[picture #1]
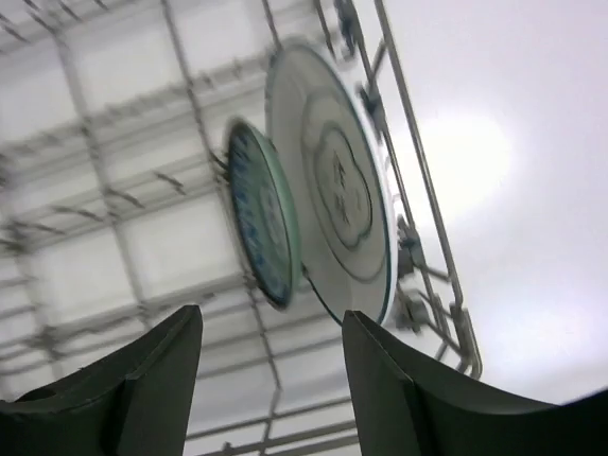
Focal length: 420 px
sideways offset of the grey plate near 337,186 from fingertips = 47mm to the right
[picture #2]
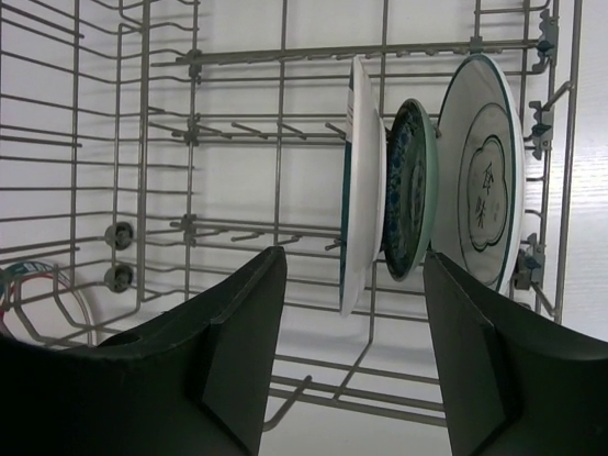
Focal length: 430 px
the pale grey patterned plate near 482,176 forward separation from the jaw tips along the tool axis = 142mm
